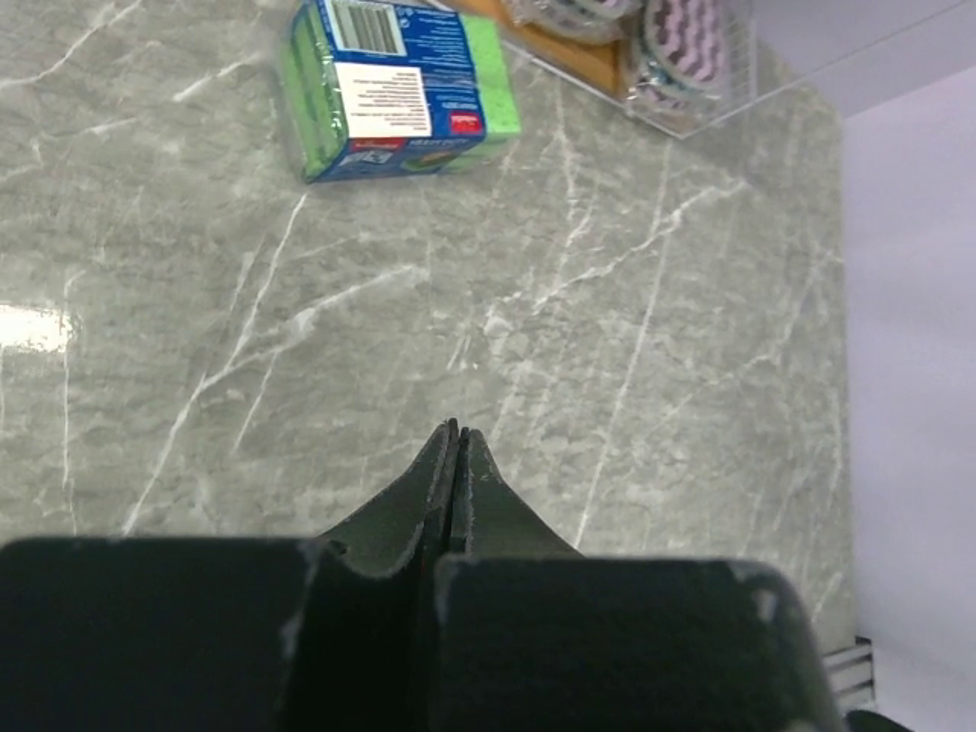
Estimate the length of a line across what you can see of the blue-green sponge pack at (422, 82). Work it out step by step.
Physical size ≈ 12.9 cm
Endpoints: (286, 92), (507, 77)
Size in pixels = √((507 − 286)² + (92 − 77)²) = 222 px
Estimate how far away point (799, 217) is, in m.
0.72
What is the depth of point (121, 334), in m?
0.28
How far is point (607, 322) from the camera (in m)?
0.49
